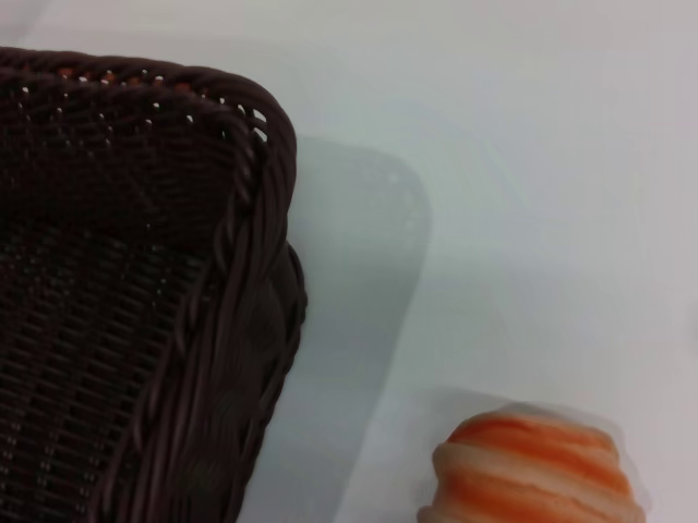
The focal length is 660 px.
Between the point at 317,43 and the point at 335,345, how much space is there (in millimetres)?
171

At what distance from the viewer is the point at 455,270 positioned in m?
0.281

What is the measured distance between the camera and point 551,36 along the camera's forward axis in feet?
1.029

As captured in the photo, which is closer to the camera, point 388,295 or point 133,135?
point 133,135

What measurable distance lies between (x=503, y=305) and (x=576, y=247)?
1.49 inches

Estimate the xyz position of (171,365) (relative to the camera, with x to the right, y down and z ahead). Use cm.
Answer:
(-4.7, 2.6, 16.9)

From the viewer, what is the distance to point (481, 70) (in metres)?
0.318

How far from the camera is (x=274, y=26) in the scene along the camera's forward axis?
371 millimetres

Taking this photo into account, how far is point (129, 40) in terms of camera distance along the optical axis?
1.322ft

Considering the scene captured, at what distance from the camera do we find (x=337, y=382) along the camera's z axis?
0.275 meters

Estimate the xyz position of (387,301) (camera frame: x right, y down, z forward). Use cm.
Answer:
(1.3, 1.7, 28.4)

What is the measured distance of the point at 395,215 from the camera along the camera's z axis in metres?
0.300

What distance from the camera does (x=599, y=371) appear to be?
0.248m

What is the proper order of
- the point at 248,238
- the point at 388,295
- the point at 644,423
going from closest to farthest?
the point at 248,238
the point at 644,423
the point at 388,295

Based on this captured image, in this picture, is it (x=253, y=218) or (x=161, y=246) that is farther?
(x=161, y=246)

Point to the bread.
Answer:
[533,473]

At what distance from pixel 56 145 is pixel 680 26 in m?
0.271

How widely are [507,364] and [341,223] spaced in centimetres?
10.0
